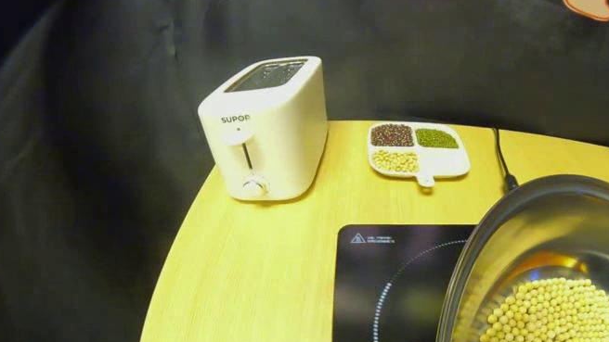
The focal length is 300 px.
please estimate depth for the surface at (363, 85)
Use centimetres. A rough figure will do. 52cm
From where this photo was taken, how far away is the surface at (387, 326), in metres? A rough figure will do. 0.19m
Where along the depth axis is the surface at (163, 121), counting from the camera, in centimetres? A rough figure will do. 61cm
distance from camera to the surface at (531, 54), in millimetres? 367mm
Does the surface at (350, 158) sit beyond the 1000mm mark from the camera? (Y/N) N
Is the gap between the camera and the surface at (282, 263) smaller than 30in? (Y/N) Y
